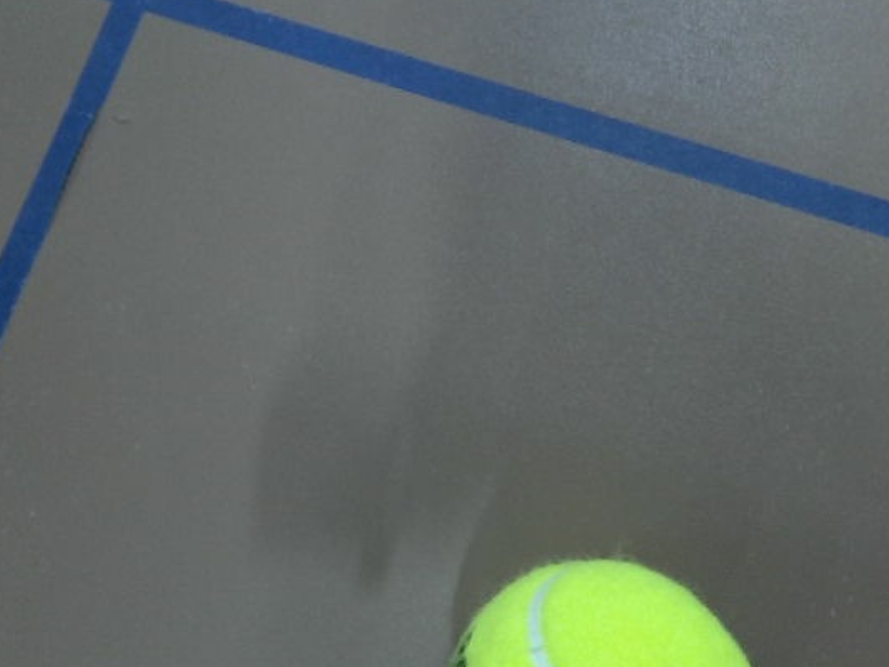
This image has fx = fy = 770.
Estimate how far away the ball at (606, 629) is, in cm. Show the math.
Real size: about 5.4 cm
Endpoints: (467, 629), (724, 629)
Apparent size = 724 - 467 = 257 px
Distance = focal length * real size / apparent size = 770 * 5.4 / 257 = 16.2 cm
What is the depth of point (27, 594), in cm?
20.7
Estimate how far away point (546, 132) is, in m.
0.221
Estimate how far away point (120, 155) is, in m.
0.222
